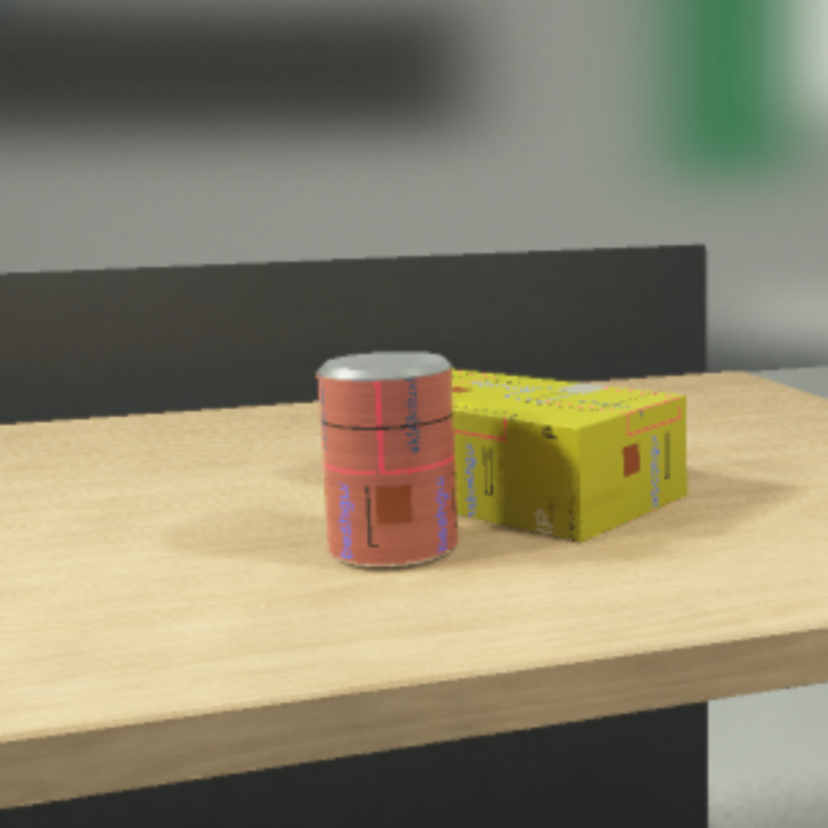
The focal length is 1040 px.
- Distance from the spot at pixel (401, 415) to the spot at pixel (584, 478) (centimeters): 11.6 centimetres
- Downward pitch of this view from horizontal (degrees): 11°
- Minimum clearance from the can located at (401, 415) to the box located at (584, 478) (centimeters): 3.4 centimetres
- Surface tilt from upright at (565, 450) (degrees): 0°
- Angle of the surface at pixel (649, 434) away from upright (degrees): 0°
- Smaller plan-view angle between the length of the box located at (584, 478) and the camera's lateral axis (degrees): 46°
